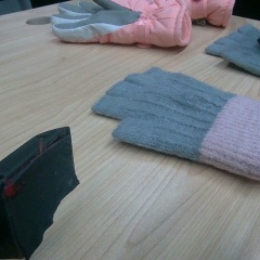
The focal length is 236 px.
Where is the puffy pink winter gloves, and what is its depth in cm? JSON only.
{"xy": [146, 21], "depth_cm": 29.8}
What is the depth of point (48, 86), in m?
0.243
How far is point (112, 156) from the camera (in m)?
0.171
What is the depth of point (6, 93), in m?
0.232
